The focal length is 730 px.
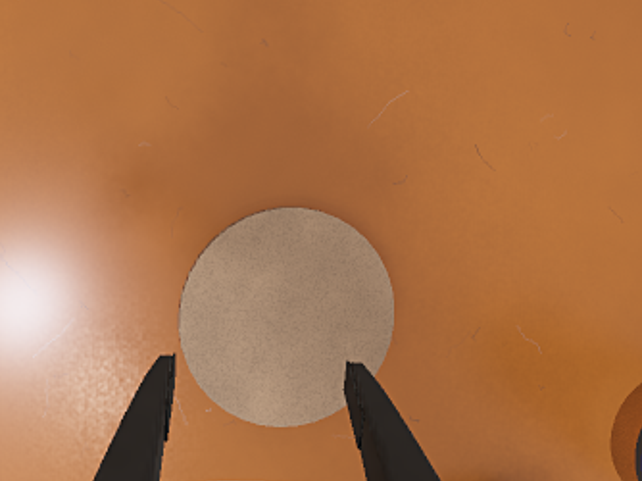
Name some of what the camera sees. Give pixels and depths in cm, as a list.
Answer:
- coaster (285,314): 29.1 cm

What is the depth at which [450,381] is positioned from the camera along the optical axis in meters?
0.321

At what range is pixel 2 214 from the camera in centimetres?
25.7

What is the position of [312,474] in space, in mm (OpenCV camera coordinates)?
(-4, 94, 309)

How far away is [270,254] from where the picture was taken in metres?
0.286

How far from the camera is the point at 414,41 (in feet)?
0.966

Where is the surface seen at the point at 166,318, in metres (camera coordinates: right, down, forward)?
(-0.060, 0.030, 0.281)

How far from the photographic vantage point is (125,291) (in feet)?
0.902

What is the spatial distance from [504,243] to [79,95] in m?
0.184

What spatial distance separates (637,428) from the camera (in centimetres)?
33.5

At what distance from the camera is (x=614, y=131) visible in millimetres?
327

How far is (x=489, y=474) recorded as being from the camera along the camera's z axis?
33.3cm
